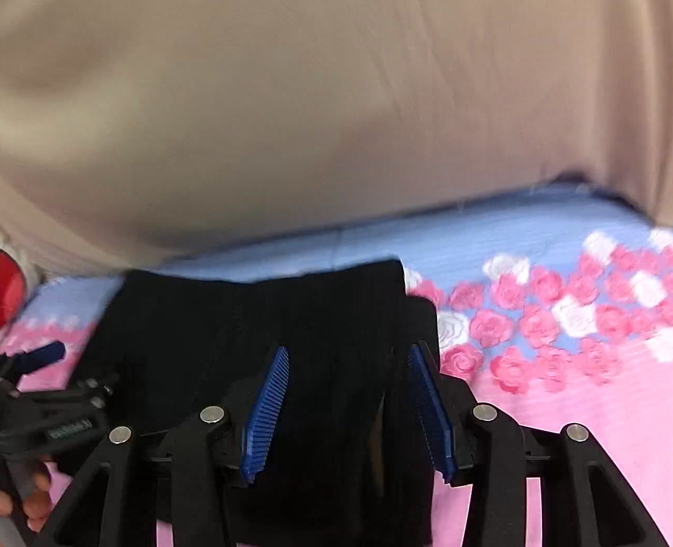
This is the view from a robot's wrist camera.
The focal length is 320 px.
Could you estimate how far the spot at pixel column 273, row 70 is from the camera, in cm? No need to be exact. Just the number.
15
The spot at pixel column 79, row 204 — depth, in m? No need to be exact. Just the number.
0.25
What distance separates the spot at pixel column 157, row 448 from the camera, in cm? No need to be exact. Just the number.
6
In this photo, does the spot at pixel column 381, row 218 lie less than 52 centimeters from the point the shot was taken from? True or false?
true
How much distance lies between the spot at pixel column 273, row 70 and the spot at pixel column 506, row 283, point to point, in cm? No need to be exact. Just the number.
21
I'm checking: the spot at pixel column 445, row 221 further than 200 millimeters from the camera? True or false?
true
